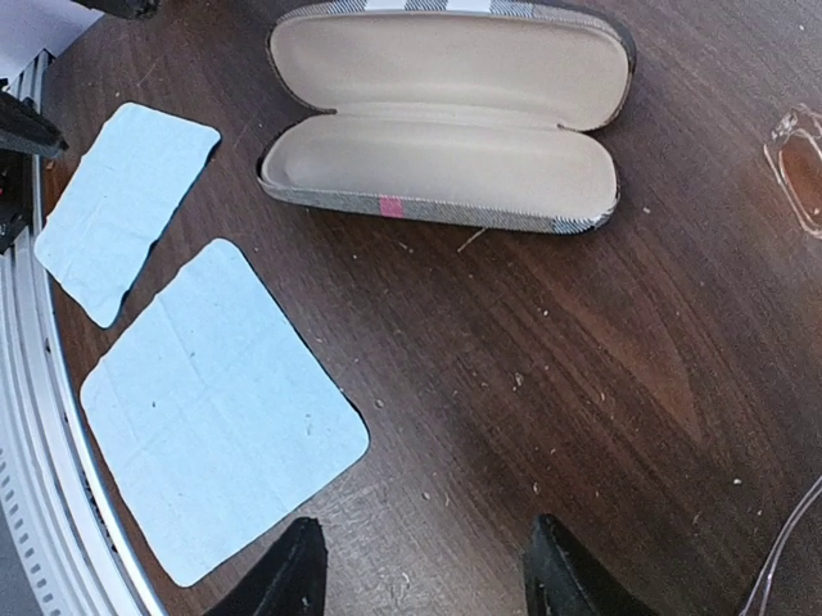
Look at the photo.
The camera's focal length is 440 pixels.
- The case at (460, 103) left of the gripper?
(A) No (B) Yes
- A
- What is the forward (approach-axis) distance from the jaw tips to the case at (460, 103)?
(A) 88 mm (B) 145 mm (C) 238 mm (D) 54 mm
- B
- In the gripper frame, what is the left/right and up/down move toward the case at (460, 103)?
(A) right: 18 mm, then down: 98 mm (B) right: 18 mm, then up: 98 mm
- B
